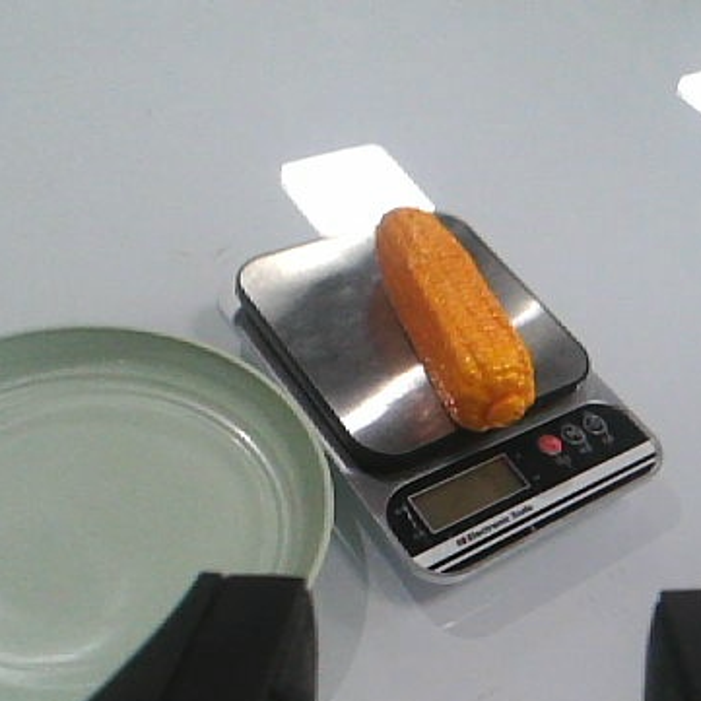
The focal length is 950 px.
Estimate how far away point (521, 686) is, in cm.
39.3
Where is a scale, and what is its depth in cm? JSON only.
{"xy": [457, 496], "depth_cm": 41.9}
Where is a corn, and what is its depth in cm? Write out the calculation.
Position in the image: (474, 354)
Opposite edges: (410, 340), (494, 293)
Size in the image = sqrt((494 - 410)^2 + (340 - 293)^2) = 96 px
Real size: about 4.4 cm
Depth = focal length * real size / size in the image = 950 * 4.4 / 96 = 43.5 cm
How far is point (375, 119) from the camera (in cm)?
65.5
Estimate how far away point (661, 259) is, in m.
0.611
